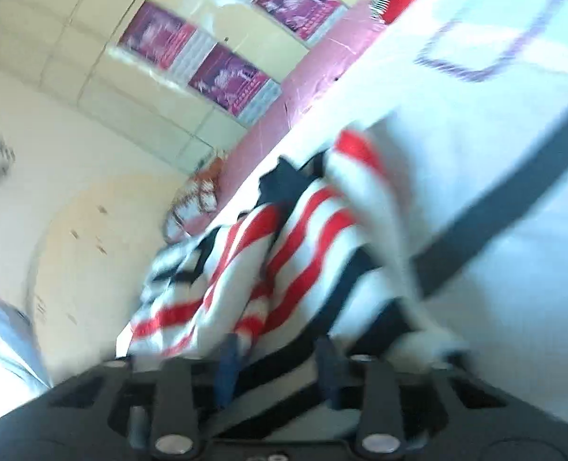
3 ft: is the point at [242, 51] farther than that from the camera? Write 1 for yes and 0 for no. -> 1
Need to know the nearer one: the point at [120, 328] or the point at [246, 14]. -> the point at [120, 328]
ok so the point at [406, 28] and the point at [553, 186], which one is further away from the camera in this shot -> the point at [406, 28]
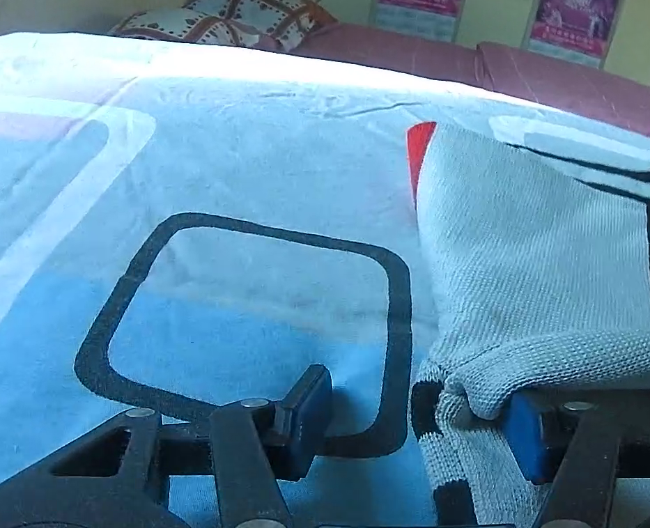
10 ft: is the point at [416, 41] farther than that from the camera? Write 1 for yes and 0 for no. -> 0
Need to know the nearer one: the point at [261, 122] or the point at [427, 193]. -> the point at [427, 193]
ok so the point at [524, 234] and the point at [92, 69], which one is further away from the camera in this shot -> the point at [92, 69]
